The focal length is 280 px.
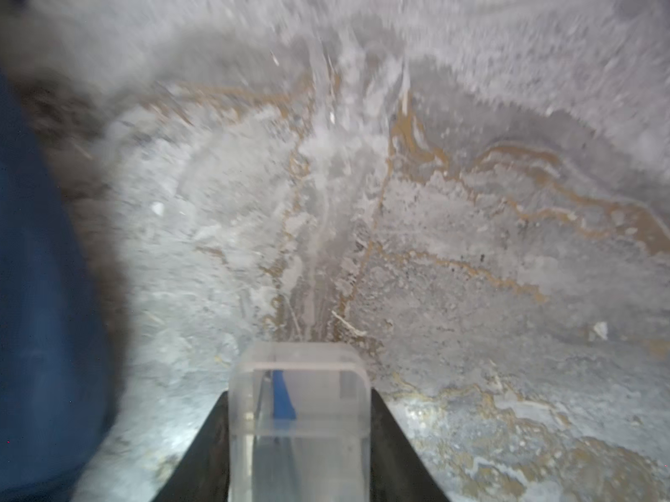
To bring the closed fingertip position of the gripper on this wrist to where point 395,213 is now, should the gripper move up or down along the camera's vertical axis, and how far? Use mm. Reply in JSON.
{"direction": "up", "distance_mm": 64}

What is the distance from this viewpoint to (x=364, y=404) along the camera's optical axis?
99 millimetres

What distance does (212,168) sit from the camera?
0.416ft

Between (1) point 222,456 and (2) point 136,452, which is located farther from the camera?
(2) point 136,452

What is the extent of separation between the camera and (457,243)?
13.0cm

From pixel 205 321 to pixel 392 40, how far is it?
148 millimetres

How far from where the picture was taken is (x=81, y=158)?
125 mm

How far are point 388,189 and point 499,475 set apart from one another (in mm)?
121

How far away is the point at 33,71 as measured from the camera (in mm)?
124

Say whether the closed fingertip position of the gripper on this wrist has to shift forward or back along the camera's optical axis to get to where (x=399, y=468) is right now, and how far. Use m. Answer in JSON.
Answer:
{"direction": "back", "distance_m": 0.028}

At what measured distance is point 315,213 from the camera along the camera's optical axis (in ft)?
0.42

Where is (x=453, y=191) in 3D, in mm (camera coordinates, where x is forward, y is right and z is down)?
(130, 50, -24)

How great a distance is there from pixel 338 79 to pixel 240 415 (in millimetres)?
144

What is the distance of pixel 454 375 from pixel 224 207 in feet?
0.41

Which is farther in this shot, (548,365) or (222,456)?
(548,365)

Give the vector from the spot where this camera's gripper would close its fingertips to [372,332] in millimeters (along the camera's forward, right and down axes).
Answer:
(34, 30, -15)

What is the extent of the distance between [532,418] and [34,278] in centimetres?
19.9

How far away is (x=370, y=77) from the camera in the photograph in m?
0.13

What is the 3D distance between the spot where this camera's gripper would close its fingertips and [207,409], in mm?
59

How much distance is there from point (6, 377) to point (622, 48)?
0.26m

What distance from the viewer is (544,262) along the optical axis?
131 mm

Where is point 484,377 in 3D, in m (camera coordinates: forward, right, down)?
(0.130, 0.061, 0.050)

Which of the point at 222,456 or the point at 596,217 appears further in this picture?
the point at 596,217

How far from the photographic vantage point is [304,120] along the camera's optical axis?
0.13 m

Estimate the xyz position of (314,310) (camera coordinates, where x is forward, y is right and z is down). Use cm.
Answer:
(12.8, -1.1, 2.5)
